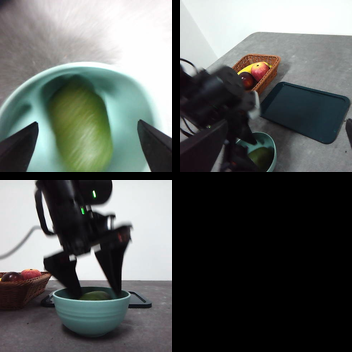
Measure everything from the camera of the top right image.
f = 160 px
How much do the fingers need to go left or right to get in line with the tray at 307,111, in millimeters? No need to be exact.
right by 62
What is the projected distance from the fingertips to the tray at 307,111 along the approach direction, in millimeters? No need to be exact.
320
